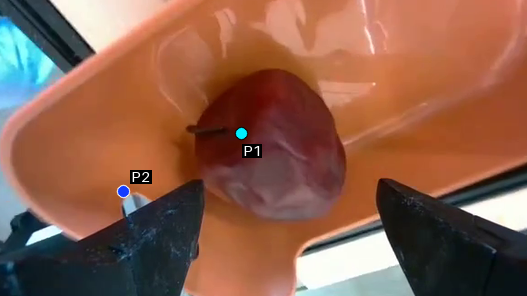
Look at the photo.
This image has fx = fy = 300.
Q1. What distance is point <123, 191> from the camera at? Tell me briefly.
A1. About 11.9cm.

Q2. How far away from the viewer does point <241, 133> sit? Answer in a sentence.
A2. I'd estimate 12.3cm.

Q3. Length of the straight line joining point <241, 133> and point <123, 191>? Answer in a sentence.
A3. I'd say 5.3cm.

